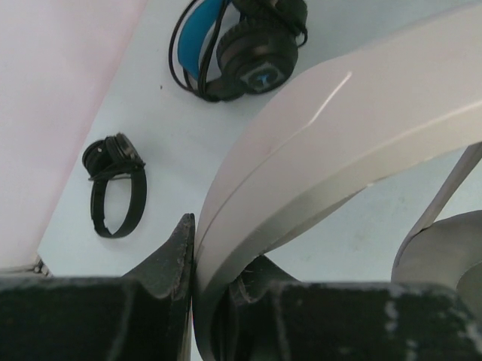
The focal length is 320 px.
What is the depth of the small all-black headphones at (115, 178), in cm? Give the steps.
Actual span ≈ 16.2 cm
Endpoints: (109, 137), (125, 236)
Span in pixels = √((125 − 109)² + (236 − 137)²) = 100 px
Distance = focal length × actual span / span in pixels = 320 × 16.2 / 100 = 51.8 cm
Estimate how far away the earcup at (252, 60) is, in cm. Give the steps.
Actual span ≈ 8.0 cm
Endpoints: (236, 81), (280, 25)
Span in pixels = √((280 − 236)² + (81 − 25)²) = 71 px
Distance = focal length × actual span / span in pixels = 320 × 8.0 / 71 = 36.1 cm
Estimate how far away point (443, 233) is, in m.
0.164
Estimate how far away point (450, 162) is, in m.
0.336
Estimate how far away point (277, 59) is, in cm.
37.8
